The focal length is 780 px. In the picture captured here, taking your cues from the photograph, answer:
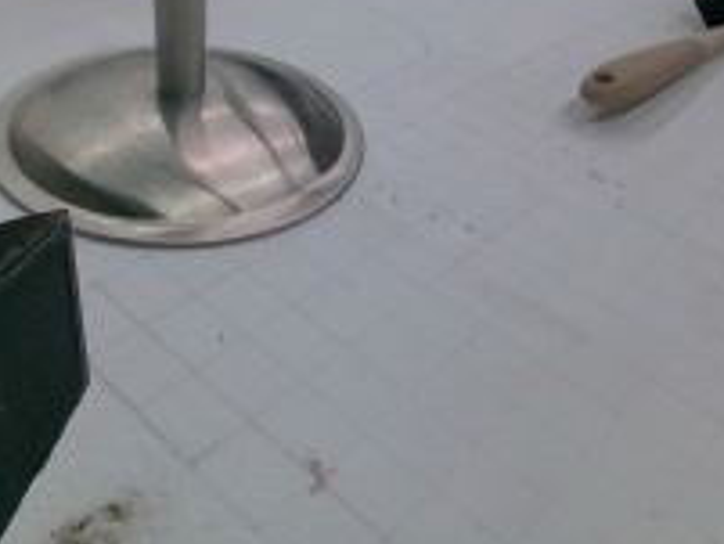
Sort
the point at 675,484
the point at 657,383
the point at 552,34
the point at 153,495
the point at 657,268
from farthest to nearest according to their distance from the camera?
1. the point at 552,34
2. the point at 657,268
3. the point at 657,383
4. the point at 675,484
5. the point at 153,495

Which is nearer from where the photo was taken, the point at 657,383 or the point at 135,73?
the point at 657,383

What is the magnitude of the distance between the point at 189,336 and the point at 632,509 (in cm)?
13.2

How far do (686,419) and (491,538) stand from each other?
0.077 m

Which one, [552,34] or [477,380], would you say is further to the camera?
[552,34]

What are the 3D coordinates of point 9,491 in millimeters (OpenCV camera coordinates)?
(-34, 21, 77)

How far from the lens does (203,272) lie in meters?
0.258

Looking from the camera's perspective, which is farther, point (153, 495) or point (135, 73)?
point (135, 73)

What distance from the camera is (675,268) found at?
11.48 inches

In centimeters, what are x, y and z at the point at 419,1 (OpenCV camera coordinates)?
(3.5, -16.3, 46.0)

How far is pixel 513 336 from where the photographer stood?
0.253 m

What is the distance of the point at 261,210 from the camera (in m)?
0.282

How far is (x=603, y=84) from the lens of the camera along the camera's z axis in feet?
1.202

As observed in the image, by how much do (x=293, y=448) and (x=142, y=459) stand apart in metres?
0.039

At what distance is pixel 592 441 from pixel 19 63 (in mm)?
289

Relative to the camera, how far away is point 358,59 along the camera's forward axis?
39.1cm

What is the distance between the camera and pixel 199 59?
0.999 ft

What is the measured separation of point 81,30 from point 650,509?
328 mm

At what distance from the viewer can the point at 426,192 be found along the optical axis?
1.008ft

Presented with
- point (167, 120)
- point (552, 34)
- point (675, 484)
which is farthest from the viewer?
point (552, 34)

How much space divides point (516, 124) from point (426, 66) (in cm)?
6.3

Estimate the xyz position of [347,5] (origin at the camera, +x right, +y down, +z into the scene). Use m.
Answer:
(-0.008, -0.155, 0.443)

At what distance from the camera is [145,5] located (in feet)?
1.345
